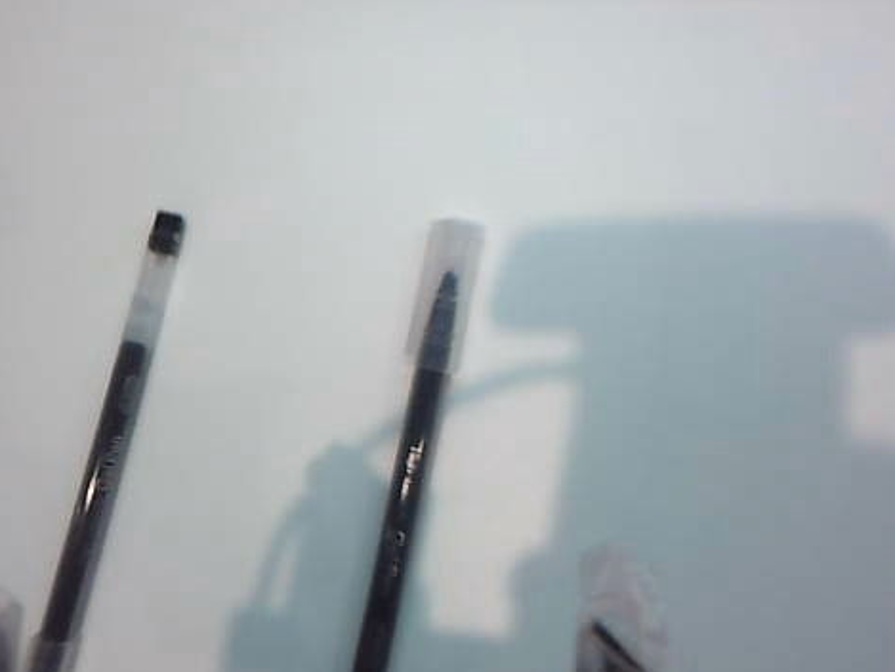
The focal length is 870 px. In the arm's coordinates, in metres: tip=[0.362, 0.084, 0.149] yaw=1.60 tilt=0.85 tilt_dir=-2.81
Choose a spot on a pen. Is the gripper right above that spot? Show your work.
Pen: pixel (441, 312)
Going straight down, the gripper lands at: (493, 582)
Offset right in the image ≈ -0.011 m
Offset up in the image ≈ 0.062 m
Image right, in the arm's axes = (cos(yaw), sin(yaw)) = (cos(1.60), sin(1.60)) = (-0.029, 1.000)
Image up, in the arm's axes = (-sin(yaw), cos(yaw)) = (-1.000, -0.029)
Move = offset right × image right + offset up × image up = -0.011 × (-0.029, 1.000) + 0.062 × (-1.000, -0.029) = (-0.062, -0.013) m
Goal = tip + move = (0.362, 0.084) + (-0.062, -0.013) = (0.300, 0.071) m
Length of the move = √((-0.062)² + (-0.013)²) = 0.063 m
Lined up (within 0.02 m)? 0.063 ≥ 0.02, so no
